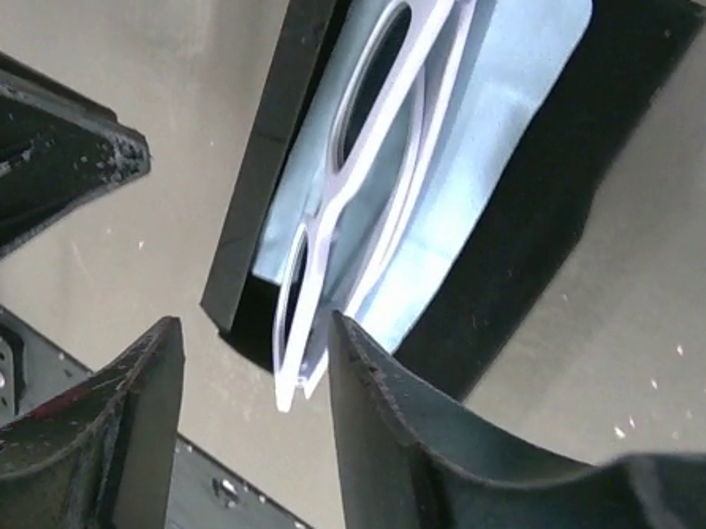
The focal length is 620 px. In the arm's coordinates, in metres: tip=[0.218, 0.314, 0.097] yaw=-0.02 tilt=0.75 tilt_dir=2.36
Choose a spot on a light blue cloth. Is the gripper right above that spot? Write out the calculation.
Light blue cloth: at (534, 11)
Spot straight below the gripper: (375, 241)
Error right in the image ≈ 0.036 m
Error up in the image ≈ 0.072 m
Image right, in the arm's axes = (cos(yaw), sin(yaw)) = (cos(-0.02), sin(-0.02)) = (1.000, -0.020)
Image up, in the arm's axes = (-sin(yaw), cos(yaw)) = (0.020, 1.000)
Move = error right × image right + error up × image up = 0.036 × (1.000, -0.020) + 0.072 × (0.020, 1.000) = (0.037, 0.071) m
New position = tip + move = (0.218, 0.314) + (0.037, 0.071) = (0.255, 0.385) m
Length of the move = √(0.037² + 0.071²) = 0.080 m
Lined up (within 0.02 m)? 0.080 ≥ 0.02, so no
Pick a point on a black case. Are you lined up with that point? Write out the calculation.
Black case: at (643, 27)
Spot straight below the gripper: (375, 241)
Error right in the image ≈ 0.063 m
Error up in the image ≈ 0.069 m
Image right, in the arm's axes = (cos(yaw), sin(yaw)) = (cos(-0.02), sin(-0.02)) = (1.000, -0.020)
Image up, in the arm's axes = (-sin(yaw), cos(yaw)) = (0.020, 1.000)
Move = error right × image right + error up × image up = 0.063 × (1.000, -0.020) + 0.069 × (0.020, 1.000) = (0.064, 0.068) m
New position = tip + move = (0.218, 0.314) + (0.064, 0.068) = (0.282, 0.382) m
Length of the move = √(0.064² + 0.068²) = 0.093 m
Lined up (within 0.02 m)? 0.093 ≥ 0.02, so no
